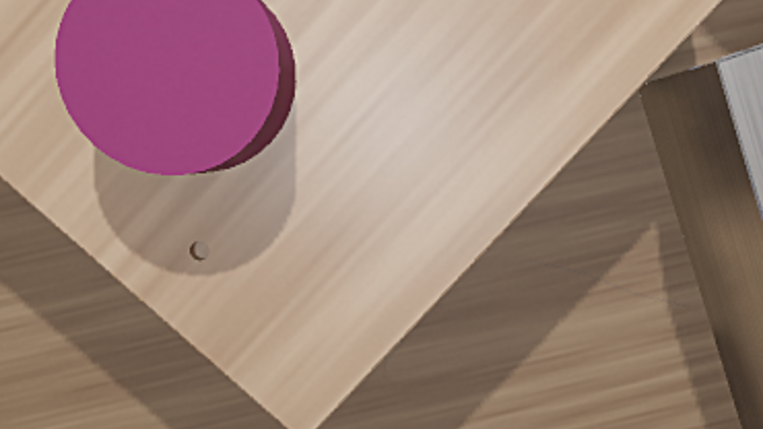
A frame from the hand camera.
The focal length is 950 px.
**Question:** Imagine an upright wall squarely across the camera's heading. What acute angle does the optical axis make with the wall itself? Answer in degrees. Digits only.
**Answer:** 5

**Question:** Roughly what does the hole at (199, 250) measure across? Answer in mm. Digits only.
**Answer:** 4

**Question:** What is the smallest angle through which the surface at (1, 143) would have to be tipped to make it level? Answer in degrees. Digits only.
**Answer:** 0

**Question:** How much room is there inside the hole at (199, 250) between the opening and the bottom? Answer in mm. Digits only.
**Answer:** 4

